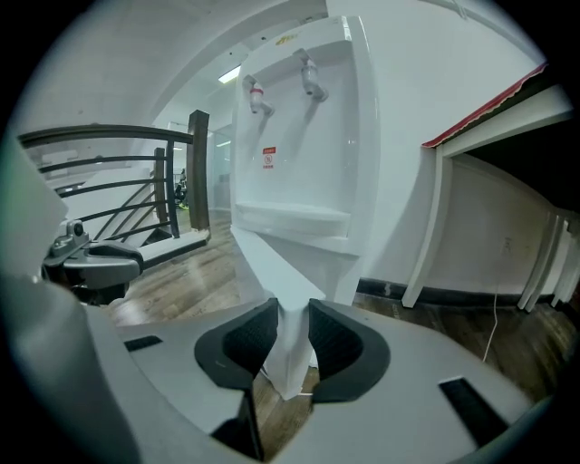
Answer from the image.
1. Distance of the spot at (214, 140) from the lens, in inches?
118.8
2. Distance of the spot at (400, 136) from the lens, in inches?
15.8
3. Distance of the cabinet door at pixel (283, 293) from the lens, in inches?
4.6
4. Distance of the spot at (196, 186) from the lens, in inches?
42.6
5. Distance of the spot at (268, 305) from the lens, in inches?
3.8
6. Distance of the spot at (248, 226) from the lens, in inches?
11.2
